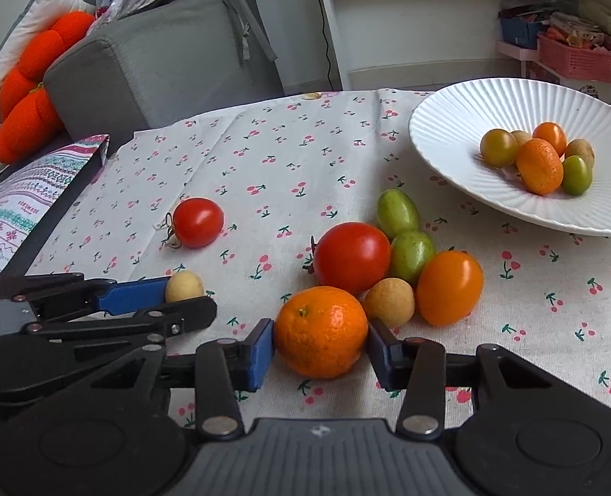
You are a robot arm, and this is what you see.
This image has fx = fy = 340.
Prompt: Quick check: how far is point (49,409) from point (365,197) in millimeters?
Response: 224 millimetres

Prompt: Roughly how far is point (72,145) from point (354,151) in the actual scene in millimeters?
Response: 446 millimetres

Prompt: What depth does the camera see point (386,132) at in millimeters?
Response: 293 millimetres

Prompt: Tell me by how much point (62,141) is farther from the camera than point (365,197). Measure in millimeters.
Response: 279 millimetres

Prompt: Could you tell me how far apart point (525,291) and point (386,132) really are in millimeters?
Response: 195 millimetres

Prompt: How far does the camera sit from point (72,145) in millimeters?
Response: 430 millimetres

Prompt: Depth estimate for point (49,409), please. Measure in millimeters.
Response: 51 millimetres

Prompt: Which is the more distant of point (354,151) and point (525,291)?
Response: point (354,151)

